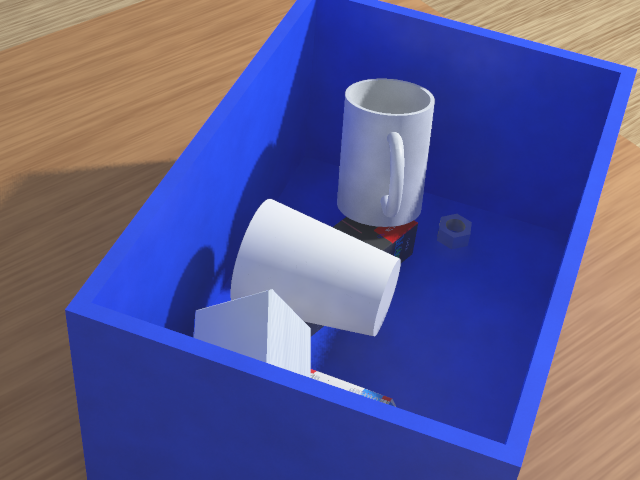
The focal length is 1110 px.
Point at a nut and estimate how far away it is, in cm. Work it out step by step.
Location: (456, 226)
Edges: (439, 228), (469, 234)
Span in the image = √((469 − 439)² + (234 − 228)²) = 31 px
Real span ≈ 2.4 cm
Depth = focal length × real span ÷ span in the image = 1110 × 2.4 ÷ 31 = 85.9 cm
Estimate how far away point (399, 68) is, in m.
0.887
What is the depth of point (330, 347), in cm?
82.9
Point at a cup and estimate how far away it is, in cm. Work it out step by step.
Location: (315, 270)
Edges: (240, 246), (393, 292)
Span in the image = √((393 − 240)² + (292 − 246)²) = 160 px
Real span ≈ 11.1 cm
Depth = focal length × real span ÷ span in the image = 1110 × 11.1 ÷ 160 = 77.0 cm
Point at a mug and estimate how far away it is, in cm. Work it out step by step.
Location: (384, 151)
Edges: (379, 226), (391, 79)
Span in the image = √((391 − 379)² + (226 − 79)²) = 147 px
Real span ≈ 11.5 cm
Depth = focal length × real span ÷ span in the image = 1110 × 11.5 ÷ 147 = 86.8 cm
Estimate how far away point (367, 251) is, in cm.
75.4
